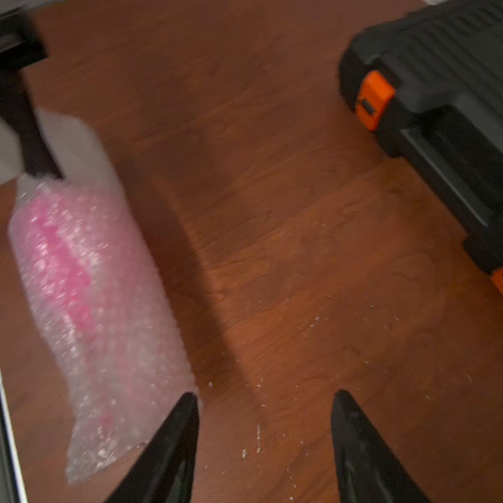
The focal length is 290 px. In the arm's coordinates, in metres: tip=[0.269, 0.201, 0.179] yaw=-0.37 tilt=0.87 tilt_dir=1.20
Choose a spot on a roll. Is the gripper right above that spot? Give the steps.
Roll: pixel (97, 293)
Going straight down, the gripper lands at: (267, 391)
Offset right in the picture ≈ -0.113 m
Offset up in the picture ≈ 0.057 m
Picture right, in the arm's axes = (cos(yaw), sin(yaw)) = (cos(-0.37), sin(-0.37)) = (0.932, -0.362)
Picture up, in the arm's axes = (-sin(yaw), cos(yaw)) = (0.362, 0.932)
Move = offset right × picture right + offset up × picture up = -0.113 × (0.932, -0.362) + 0.057 × (0.362, 0.932) = (-0.085, 0.094) m
New position = tip + move = (0.269, 0.201) + (-0.085, 0.094) = (0.184, 0.295) m
Length of the move = √((-0.085)² + 0.094²) = 0.127 m
Lined up (within 0.02 m)? 0.127 ≥ 0.02, so no
